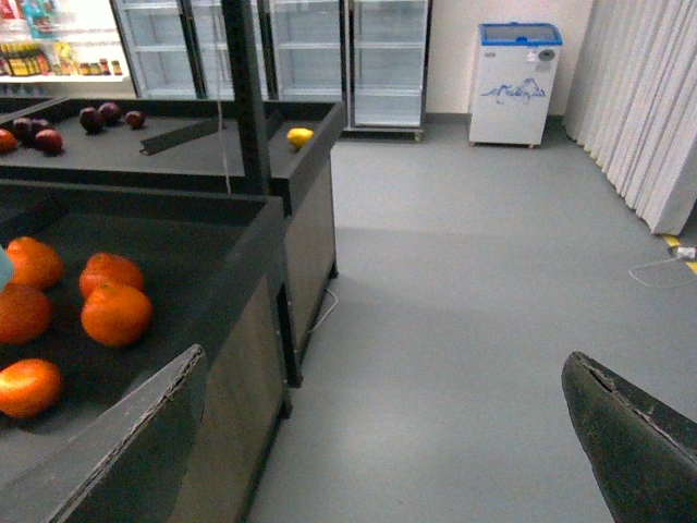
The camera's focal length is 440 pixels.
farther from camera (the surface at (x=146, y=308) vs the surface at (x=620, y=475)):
The surface at (x=146, y=308)
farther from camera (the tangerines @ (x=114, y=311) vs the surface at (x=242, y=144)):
The surface at (x=242, y=144)
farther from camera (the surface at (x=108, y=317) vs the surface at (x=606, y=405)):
The surface at (x=108, y=317)
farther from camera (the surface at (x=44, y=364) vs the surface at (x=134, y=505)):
The surface at (x=44, y=364)
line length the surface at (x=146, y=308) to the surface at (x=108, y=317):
6cm
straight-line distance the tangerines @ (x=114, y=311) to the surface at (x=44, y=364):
11cm
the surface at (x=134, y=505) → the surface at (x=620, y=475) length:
9cm
